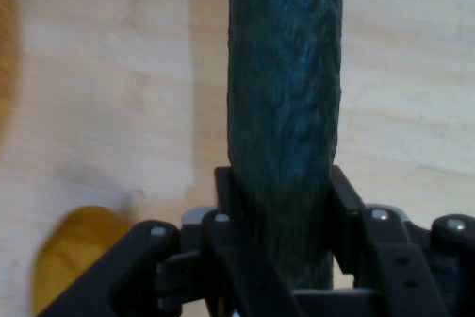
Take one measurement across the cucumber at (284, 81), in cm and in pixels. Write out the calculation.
Real size: about 3.1 cm
Endpoints: (228, 82), (340, 81)
Size in pixels = sqrt((340 - 228)^2 + (82 - 81)^2) = 112 px
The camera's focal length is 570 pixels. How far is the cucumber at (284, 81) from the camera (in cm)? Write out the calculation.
Depth = focal length * real size / size in pixels = 570 * 3.1 / 112 = 15.8 cm
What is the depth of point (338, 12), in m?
0.155
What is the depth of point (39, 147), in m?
0.341
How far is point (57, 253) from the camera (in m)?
0.276
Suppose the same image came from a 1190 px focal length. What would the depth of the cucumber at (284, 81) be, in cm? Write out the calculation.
Depth = focal length * real size / size in pixels = 1190 * 3.1 / 112 = 32.9 cm
